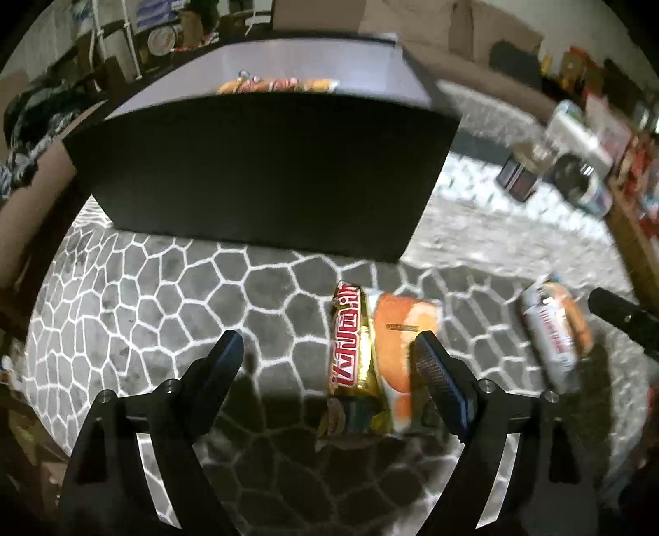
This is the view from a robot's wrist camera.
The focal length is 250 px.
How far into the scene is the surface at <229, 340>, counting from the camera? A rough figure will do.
Approximately 10 cm
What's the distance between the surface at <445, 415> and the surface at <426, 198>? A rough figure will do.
Approximately 11 cm
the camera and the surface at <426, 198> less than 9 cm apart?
No
